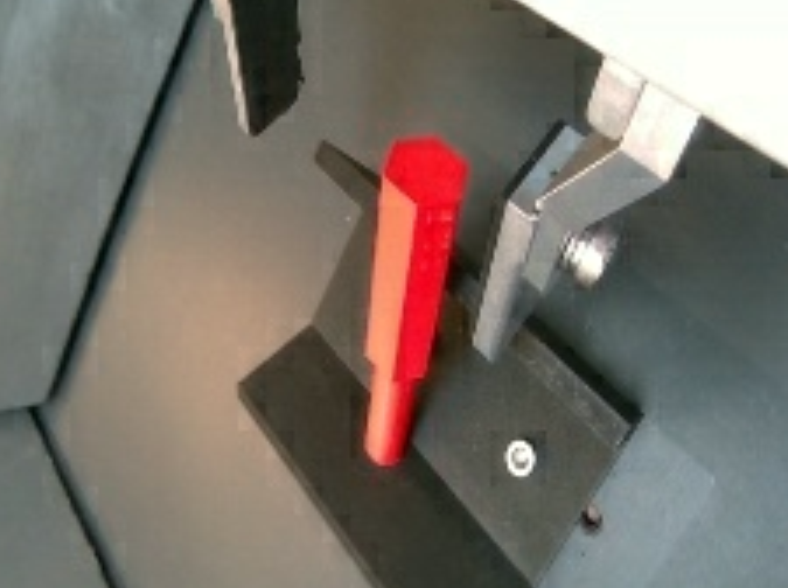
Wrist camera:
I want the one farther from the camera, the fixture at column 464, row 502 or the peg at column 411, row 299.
The fixture
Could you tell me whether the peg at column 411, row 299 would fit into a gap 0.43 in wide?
No
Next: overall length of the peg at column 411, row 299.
4.0 in
